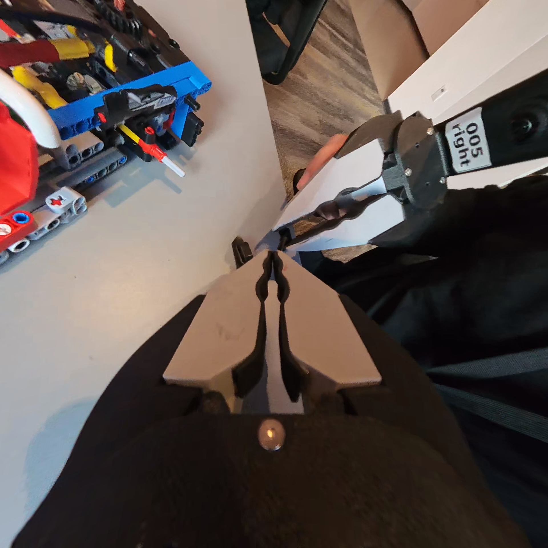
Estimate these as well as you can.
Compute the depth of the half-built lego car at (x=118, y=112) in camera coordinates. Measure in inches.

4.0 inches

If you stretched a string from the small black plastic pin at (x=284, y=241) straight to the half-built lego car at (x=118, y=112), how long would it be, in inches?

4.1 inches

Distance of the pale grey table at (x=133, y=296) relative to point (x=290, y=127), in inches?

66.6 inches

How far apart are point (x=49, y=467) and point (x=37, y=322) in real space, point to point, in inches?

2.5 inches

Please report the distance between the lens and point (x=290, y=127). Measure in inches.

59.3 inches

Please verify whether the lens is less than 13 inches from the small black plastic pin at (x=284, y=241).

yes

